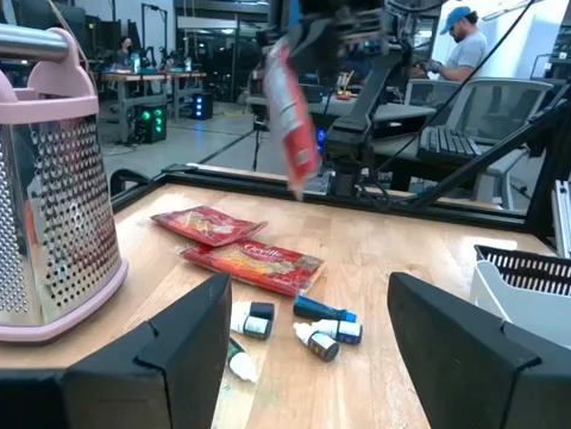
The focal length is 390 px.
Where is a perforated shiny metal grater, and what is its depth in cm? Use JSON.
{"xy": [38, 267], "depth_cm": 31.1}
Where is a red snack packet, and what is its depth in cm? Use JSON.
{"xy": [271, 267], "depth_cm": 47.0}
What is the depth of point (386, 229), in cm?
67.0
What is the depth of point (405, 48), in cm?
76.6
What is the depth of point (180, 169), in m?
0.828
